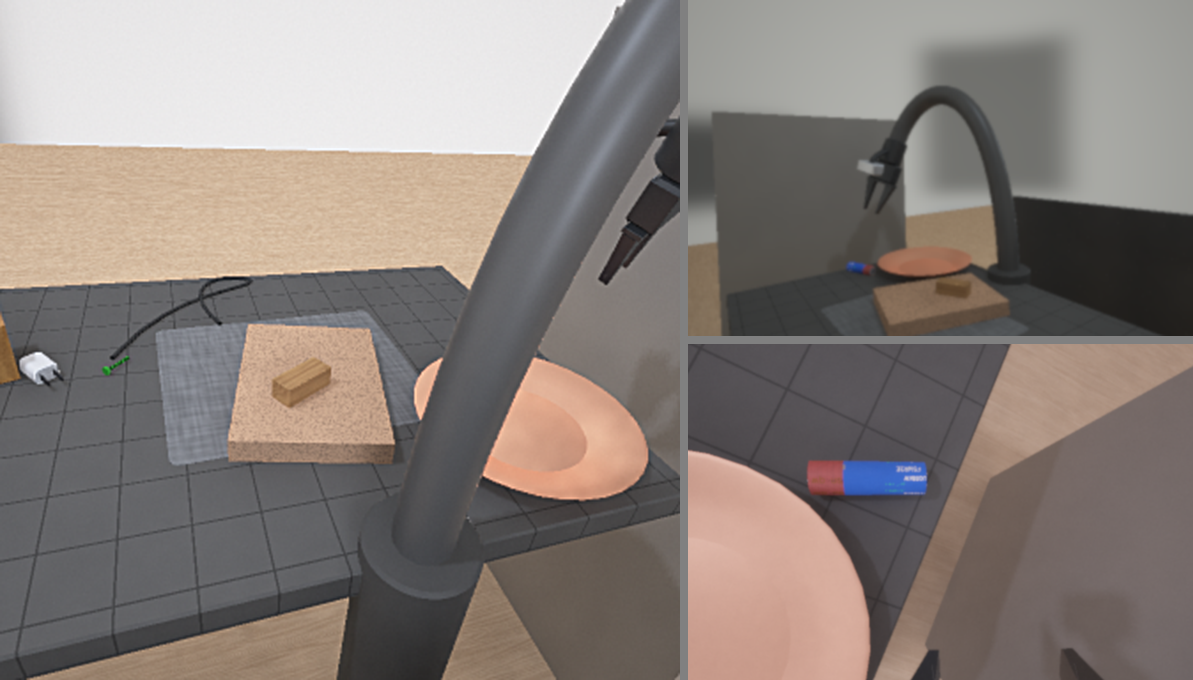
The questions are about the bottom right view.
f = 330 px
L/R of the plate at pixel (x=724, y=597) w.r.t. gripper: left
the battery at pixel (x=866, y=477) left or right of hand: left
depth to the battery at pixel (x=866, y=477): 19.8 cm
